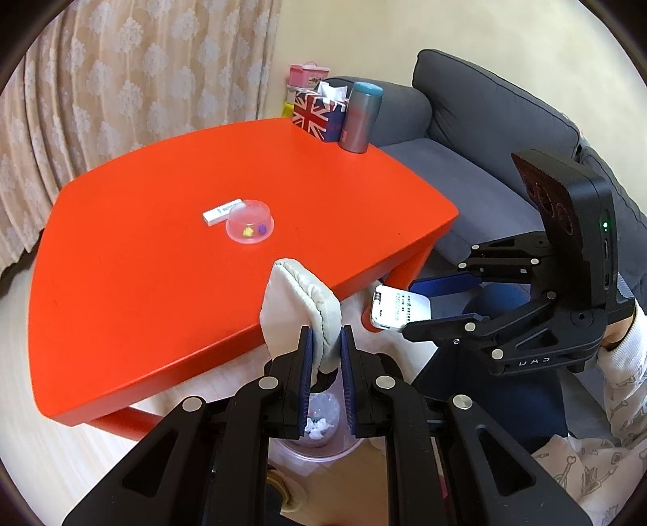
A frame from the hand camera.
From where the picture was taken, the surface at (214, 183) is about 345 mm away.
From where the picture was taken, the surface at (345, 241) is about 311 mm away.
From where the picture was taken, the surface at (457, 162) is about 770 mm away.
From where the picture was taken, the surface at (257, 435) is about 55 mm away.
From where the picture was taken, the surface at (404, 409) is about 64 mm away.
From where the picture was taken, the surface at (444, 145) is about 891 mm away.
